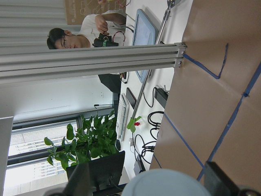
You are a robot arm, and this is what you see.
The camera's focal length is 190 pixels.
For the fingers to line up with the cup at (163, 184), the hand should shift 8 mm to the right.
